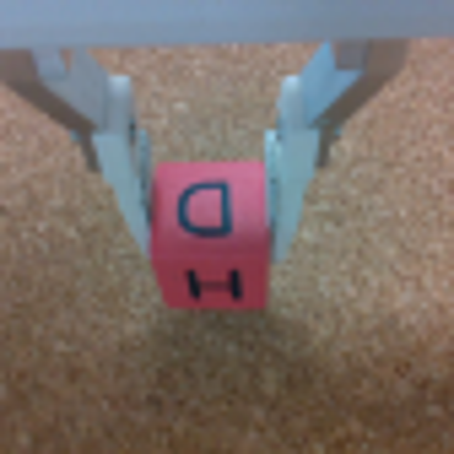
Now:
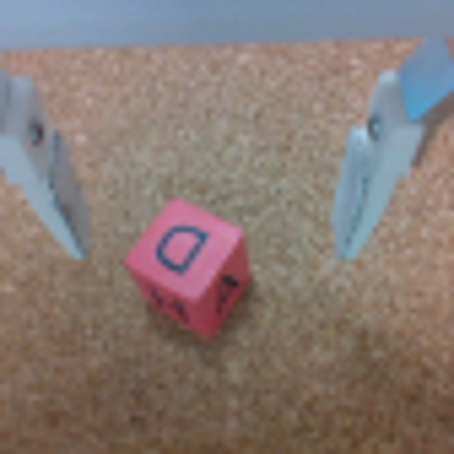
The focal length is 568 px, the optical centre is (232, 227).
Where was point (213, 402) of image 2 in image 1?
[236, 406]
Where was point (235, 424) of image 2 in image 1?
[253, 436]
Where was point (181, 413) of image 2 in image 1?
[200, 407]
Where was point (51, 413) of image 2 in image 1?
[72, 367]
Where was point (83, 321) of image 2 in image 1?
[129, 285]
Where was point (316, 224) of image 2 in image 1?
[397, 249]
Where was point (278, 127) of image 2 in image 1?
[383, 137]
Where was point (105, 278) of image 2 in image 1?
hidden
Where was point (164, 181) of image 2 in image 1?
hidden
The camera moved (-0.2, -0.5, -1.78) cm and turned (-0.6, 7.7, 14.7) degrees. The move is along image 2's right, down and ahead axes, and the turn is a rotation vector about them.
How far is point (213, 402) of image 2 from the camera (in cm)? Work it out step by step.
In image 1: (236, 406)
Lens distortion: small
Corrected for the turn = (236, 406) rotated by (0.6, -7.7, -14.7) degrees = (205, 403)
Disparity in x = 205 − 213 = -8 px, too small to triangulate
Depth by eye ≈ 22.0 cm
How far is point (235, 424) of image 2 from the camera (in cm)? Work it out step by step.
In image 1: (253, 436)
Lens distortion: small
Corrected for the turn = (253, 436) rotated by (0.6, -7.7, -14.7) degrees = (229, 427)
Disparity in x = 229 − 235 = -6 px, too small to triangulate
Depth by eye ≈ 21.6 cm
